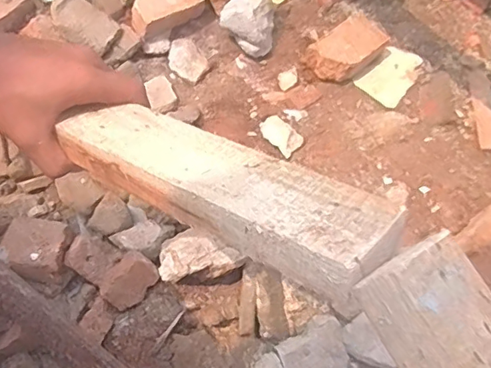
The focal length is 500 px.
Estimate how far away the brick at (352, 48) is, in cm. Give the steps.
Opposite edges: (313, 75), (380, 26)
Physical size ~ 14.8 cm
Apparent size = sqrt((380 - 313)**2 + (75 - 26)**2) = 83 px
Distance from the camera = focal length * physical size / apparent size = 500 * 14.8 / 83 = 89.2 cm
